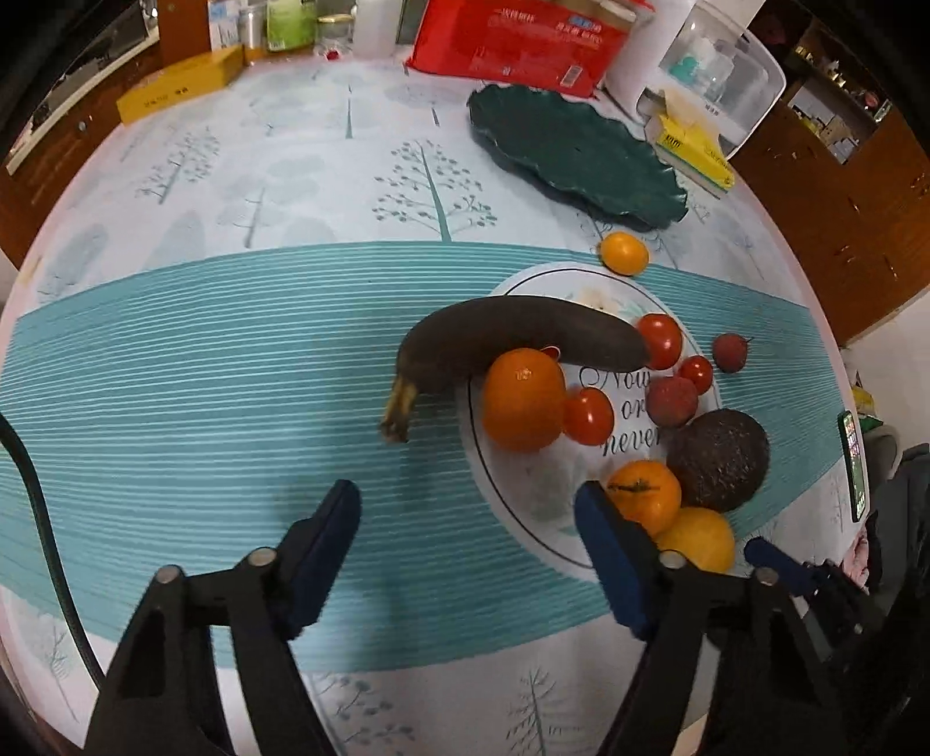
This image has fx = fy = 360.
how far away is the banana @ <457, 342> from the orange @ <524, 384>
Roughly is fine.
Answer:
3 cm
How far should the jaws open to grab the orange @ <524, 384>? Roughly is fine.
Answer:
3 cm
Tell me the distance from the viewpoint to the orange @ <524, 384>. Roughly is fine.
Answer:
14 cm
What distance separates the banana from the camera? Roughly is fine.
Answer:
15 cm
